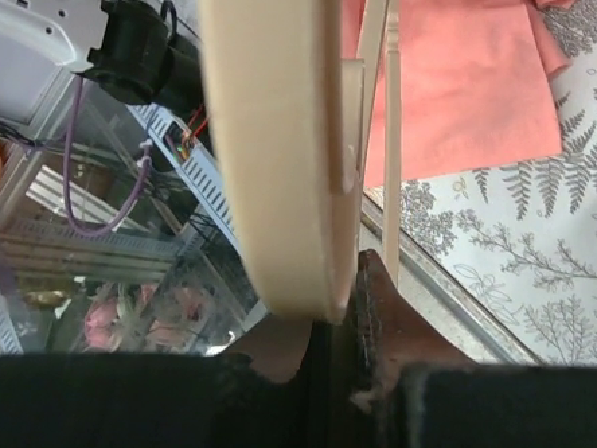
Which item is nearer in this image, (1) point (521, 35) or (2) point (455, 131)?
(1) point (521, 35)

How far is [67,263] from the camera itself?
3.538ft

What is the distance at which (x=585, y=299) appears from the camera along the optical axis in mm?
347

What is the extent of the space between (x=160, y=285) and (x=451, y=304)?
3.259 ft

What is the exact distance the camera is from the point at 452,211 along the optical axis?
16.31 inches

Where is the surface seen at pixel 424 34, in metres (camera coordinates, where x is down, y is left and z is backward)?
(-0.147, -0.097, -0.392)

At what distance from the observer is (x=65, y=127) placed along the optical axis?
837mm

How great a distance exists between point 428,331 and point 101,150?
89.2cm

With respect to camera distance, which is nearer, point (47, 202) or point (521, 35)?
point (521, 35)

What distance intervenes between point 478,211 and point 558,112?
0.097 m

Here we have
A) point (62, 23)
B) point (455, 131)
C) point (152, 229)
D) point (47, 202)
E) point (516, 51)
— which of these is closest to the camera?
point (516, 51)

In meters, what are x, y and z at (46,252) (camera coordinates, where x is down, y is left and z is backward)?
(0.050, 0.463, -1.016)

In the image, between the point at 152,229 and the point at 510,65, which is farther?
the point at 152,229

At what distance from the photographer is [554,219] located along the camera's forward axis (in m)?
0.366

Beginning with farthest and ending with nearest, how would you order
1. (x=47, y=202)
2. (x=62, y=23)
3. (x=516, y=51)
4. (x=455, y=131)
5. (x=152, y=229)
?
(x=152, y=229), (x=47, y=202), (x=62, y=23), (x=455, y=131), (x=516, y=51)

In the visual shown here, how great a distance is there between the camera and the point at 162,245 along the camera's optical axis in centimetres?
125.7

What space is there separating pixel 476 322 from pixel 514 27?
8.56 inches

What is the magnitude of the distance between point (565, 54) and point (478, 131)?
0.295ft

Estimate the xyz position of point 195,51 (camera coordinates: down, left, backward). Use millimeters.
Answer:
(-205, 122, -627)

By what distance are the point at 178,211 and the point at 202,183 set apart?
72.9 cm

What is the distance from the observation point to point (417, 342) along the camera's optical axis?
87 millimetres

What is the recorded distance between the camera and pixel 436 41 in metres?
0.384

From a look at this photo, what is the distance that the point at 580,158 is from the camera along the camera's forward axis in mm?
362
